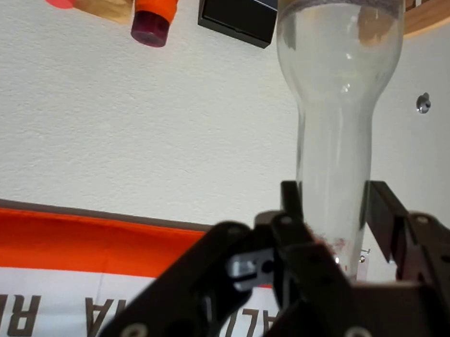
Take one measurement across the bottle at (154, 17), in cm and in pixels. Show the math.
True size ~ 7.2 cm
Opposite edges: (135, 15), (172, 20)
Size in the image = sqrt((172 - 135)**2 + (20 - 15)**2) = 37 px
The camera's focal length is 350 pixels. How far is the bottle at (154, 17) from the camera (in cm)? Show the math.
Depth = focal length * true size / size in the image = 350 * 7.2 / 37 = 68.1 cm
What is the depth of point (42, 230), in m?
0.735
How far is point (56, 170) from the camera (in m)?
0.772
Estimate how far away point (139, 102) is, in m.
0.855
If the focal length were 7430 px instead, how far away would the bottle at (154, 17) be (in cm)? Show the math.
Depth = focal length * true size / size in the image = 7430 * 7.2 / 37 = 1445.8 cm
